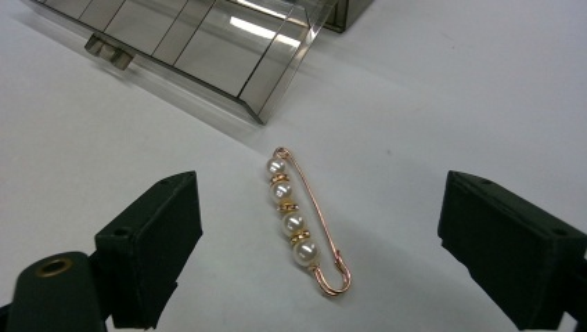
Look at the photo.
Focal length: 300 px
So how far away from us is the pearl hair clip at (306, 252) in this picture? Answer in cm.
That's 13.0 cm.
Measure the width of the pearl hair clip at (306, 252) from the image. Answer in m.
Best guess: 0.020 m.
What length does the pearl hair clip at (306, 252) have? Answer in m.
About 0.072 m.
